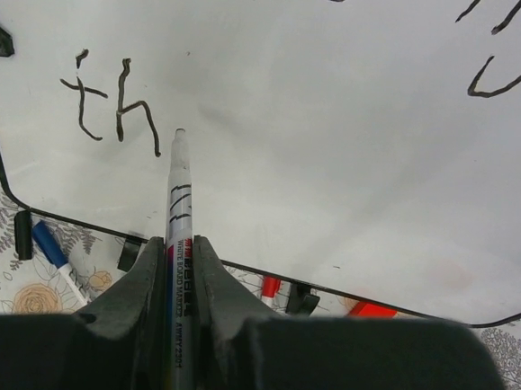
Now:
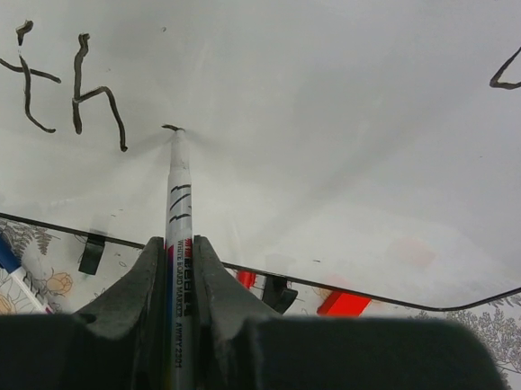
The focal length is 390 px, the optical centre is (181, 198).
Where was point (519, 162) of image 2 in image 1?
[512, 164]
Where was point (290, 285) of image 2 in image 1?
[314, 292]
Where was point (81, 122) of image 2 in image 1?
[123, 131]
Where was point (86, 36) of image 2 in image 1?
[128, 60]
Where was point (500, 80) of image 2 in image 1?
[476, 89]
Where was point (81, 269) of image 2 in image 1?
[120, 267]
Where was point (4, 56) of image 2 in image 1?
[65, 77]
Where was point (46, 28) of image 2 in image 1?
[97, 54]
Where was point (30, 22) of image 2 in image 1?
[86, 50]
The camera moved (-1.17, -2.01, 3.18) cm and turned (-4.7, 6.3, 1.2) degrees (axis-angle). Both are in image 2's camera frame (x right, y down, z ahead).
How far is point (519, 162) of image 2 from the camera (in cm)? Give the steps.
Same point in image 1: (512, 164)
Lens distortion: too large to triangulate
Estimated depth ≈ 17.8 cm
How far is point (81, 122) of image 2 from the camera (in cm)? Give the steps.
Same point in image 1: (123, 131)
Lens distortion: small
With the camera's turn undone = (123, 131) rotated by (4.7, -6.3, -1.2) degrees = (75, 97)
Disparity in y = 97 − 122 = -25 px
Pixels from centre = 97 − 198 = -101 px
Depth = (focal length × move down − pixels from centre × move ahead) / disparity = (390 × (-2.01) − (-101) × 3.18) / (-25) = (-783.9 − (-321.18)) / (-25) = -462.72 / (-25) = 18.5 cm
